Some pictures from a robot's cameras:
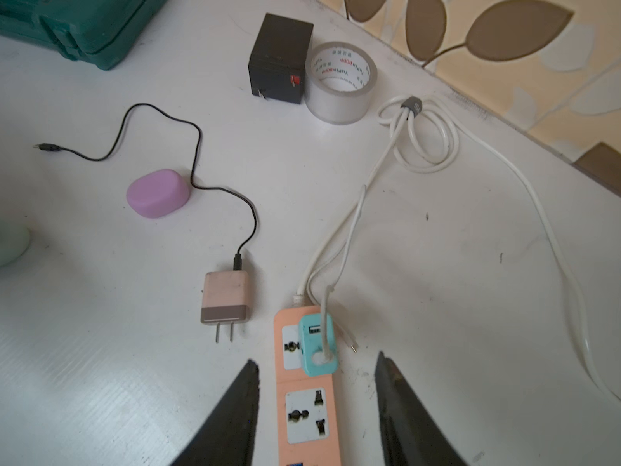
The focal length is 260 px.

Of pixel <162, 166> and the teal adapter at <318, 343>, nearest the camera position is the teal adapter at <318, 343>.
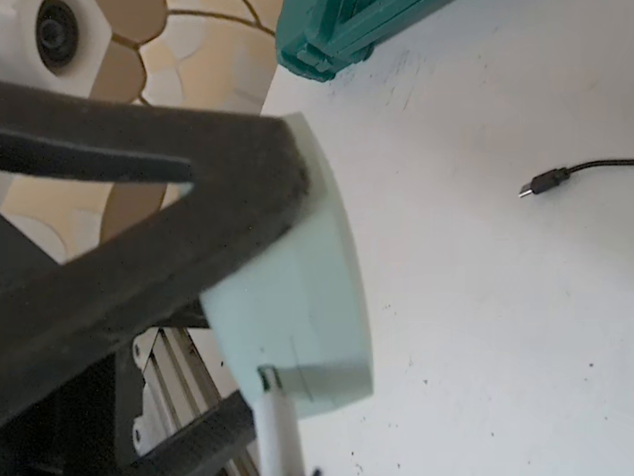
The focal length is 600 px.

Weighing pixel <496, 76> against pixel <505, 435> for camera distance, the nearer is pixel <505, 435>.
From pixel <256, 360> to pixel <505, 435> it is twenty-one centimetres.
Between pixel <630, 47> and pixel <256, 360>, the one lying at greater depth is pixel <630, 47>.
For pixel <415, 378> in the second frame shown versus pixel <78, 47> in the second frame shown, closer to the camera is pixel <78, 47> in the second frame shown.
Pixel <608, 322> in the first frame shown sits thirty centimetres from the camera.
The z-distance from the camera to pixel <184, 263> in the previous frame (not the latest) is twenty-nine centimetres.
